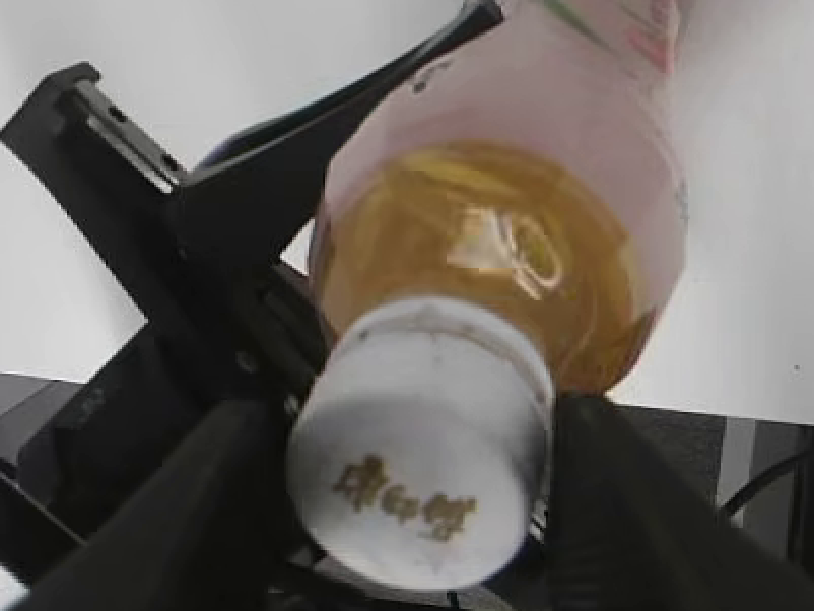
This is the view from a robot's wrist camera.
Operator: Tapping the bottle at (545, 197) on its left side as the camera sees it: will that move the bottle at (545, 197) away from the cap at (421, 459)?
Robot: yes
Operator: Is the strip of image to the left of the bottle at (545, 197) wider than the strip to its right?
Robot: yes
